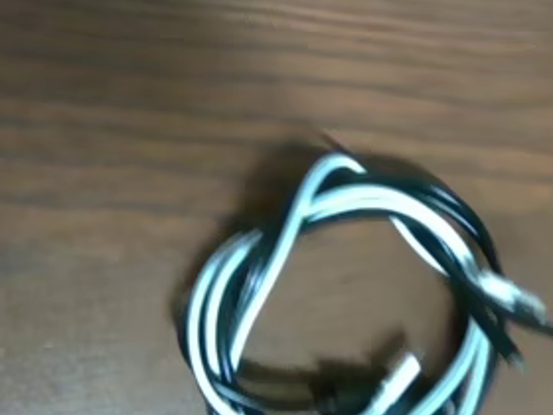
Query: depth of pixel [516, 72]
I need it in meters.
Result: 0.299
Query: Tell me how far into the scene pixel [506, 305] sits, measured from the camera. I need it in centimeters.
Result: 25.0
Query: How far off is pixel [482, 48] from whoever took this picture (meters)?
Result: 0.293
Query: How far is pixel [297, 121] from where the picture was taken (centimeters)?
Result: 25.6
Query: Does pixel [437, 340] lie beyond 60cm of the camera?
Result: Nope.
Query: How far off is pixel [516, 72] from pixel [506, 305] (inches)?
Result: 4.6
